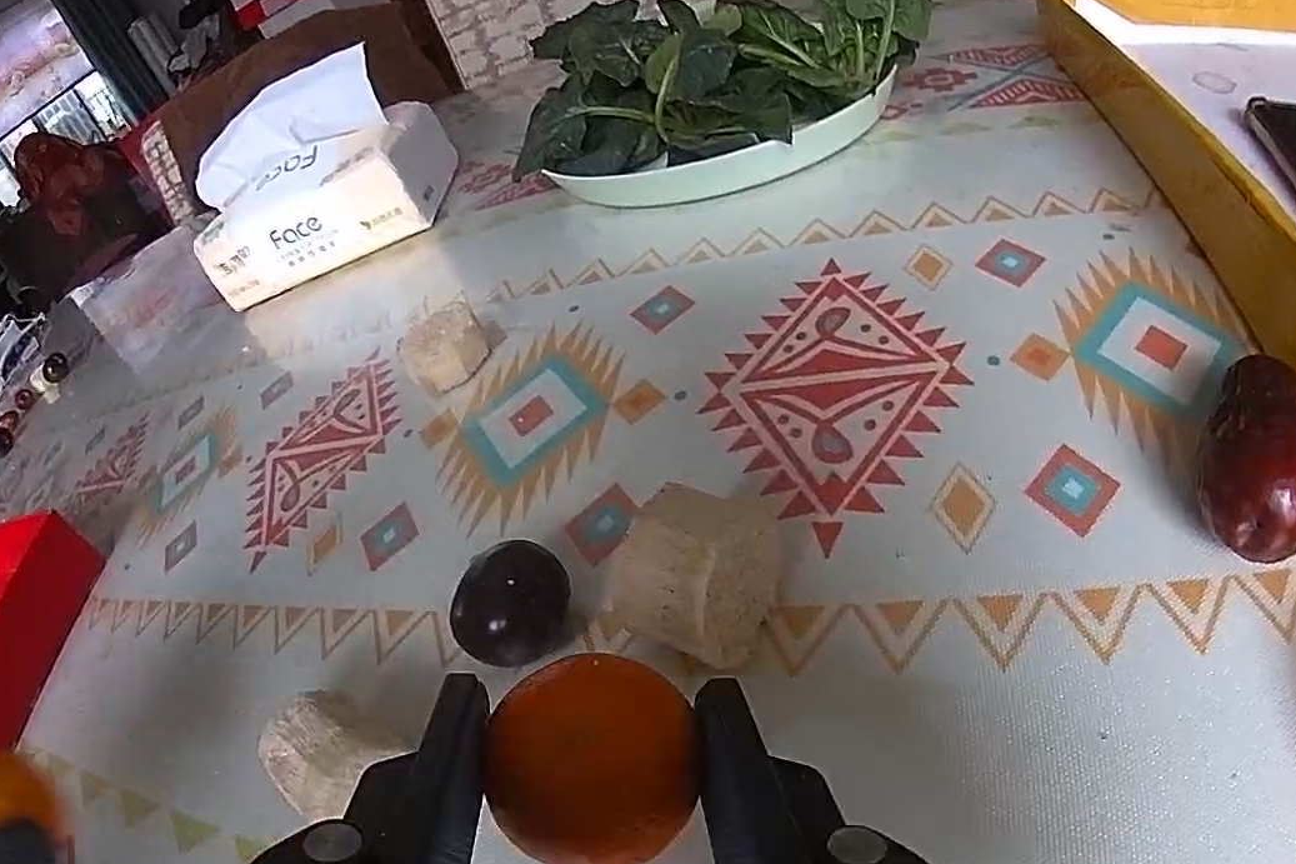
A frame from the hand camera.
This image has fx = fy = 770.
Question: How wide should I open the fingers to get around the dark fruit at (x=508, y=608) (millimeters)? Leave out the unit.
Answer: 25

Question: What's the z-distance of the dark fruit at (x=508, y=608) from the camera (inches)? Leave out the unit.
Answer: 6

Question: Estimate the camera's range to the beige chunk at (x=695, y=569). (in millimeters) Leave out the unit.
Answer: 134

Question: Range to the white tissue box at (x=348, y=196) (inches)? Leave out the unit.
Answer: 14

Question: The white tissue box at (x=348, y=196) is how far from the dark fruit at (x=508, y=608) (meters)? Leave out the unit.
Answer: 0.29

